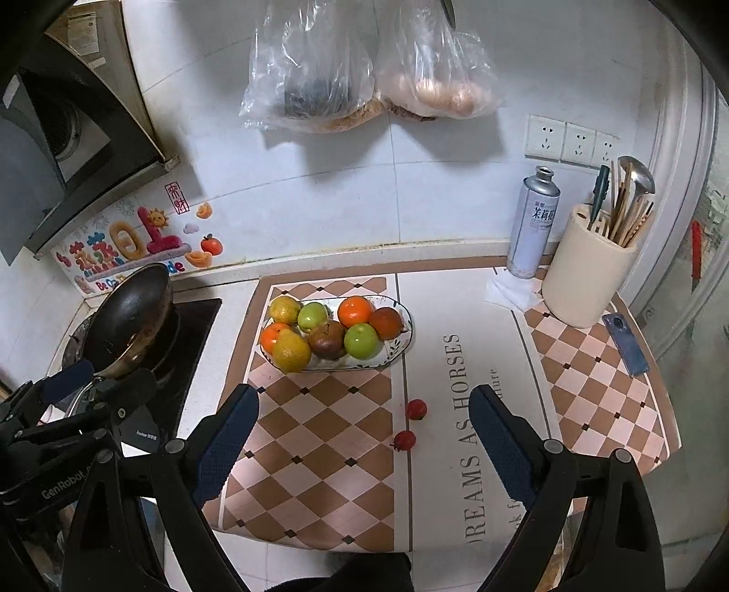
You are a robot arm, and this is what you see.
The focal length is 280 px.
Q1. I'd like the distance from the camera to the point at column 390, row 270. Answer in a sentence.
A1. It's about 617 mm away.

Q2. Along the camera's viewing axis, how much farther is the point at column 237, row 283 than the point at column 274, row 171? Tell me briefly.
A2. Approximately 197 mm.

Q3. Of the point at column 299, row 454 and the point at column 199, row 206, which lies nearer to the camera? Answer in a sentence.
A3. The point at column 299, row 454 is the nearer one.

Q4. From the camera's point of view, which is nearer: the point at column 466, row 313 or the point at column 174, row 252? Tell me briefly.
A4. Looks like the point at column 466, row 313.

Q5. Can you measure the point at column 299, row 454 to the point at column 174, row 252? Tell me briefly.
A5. Somewhere around 587 mm.

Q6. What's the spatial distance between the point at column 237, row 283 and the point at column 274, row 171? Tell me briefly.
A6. Roughly 316 mm in a straight line.

